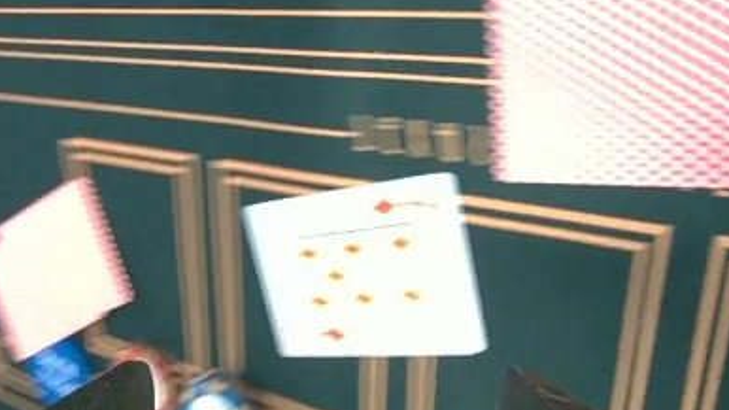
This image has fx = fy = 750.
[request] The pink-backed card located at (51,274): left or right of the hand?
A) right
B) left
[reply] B
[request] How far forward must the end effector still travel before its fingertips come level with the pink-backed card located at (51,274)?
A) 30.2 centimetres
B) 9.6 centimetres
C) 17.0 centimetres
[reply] C
